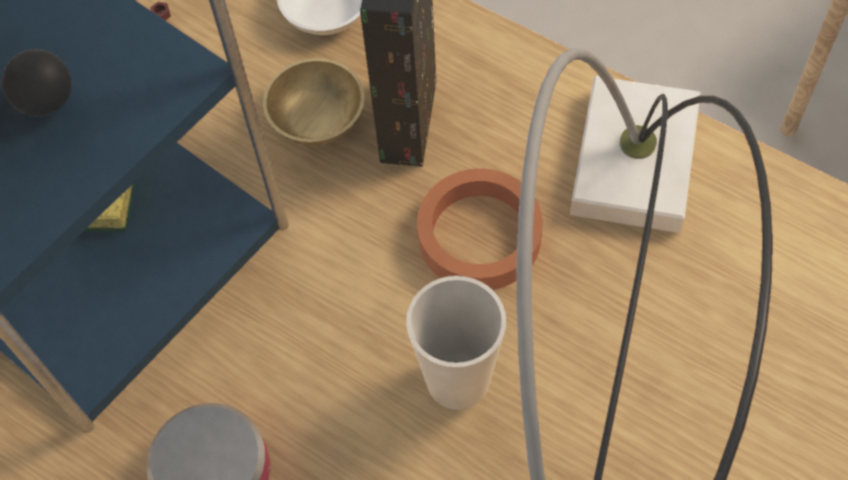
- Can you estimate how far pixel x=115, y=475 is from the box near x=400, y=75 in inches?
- 14.3in
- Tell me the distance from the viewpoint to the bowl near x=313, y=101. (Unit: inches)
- 40.2in
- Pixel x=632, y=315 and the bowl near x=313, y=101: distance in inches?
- 20.0in
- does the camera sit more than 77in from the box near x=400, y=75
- no
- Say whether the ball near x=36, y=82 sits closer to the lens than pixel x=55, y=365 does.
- yes
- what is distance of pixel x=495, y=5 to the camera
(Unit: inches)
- 88.9in
